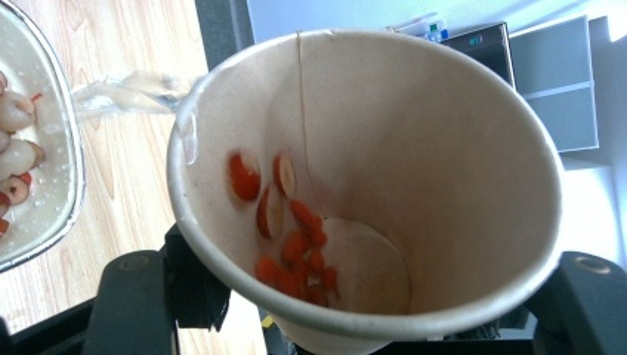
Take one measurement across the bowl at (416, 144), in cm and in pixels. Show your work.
Real size ≈ 8.2 cm
Opposite edges: (181, 228), (552, 142)
Size in pixels = √((552 - 181)² + (228 - 142)²) = 381 px
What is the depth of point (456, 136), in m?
0.096
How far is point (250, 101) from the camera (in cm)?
9.5
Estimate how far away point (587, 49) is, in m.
1.722
